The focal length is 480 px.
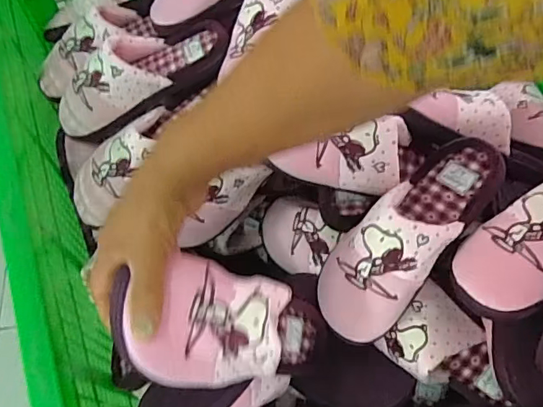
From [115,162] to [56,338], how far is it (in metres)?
0.224

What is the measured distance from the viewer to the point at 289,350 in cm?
48.3

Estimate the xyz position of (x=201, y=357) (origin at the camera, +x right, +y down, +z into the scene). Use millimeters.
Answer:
(-56, 122, 378)

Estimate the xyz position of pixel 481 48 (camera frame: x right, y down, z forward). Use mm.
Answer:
(109, -80, 246)

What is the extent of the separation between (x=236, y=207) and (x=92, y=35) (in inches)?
12.39

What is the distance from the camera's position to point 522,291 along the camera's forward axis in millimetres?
425

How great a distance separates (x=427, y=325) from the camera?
1.605ft

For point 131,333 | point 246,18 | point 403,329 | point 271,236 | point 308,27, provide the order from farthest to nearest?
point 271,236 > point 246,18 > point 403,329 > point 131,333 > point 308,27

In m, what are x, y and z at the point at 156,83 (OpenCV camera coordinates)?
(-0.141, -0.147, 0.584)

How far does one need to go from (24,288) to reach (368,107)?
315 millimetres

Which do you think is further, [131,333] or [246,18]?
[246,18]

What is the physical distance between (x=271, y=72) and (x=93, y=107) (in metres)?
0.387

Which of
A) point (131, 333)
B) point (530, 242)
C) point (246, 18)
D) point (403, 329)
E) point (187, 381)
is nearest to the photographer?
point (131, 333)

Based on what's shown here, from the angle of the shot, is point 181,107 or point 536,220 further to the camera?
point 181,107

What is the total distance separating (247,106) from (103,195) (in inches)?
13.56

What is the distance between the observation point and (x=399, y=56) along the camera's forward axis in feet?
0.836

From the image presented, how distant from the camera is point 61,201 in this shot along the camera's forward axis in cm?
59.7

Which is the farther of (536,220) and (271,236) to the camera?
(271,236)

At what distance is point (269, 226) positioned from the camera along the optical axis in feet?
2.045

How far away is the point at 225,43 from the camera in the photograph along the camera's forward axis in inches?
22.70

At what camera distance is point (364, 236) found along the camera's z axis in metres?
0.467

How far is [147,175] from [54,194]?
312 mm

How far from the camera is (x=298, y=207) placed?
606 millimetres
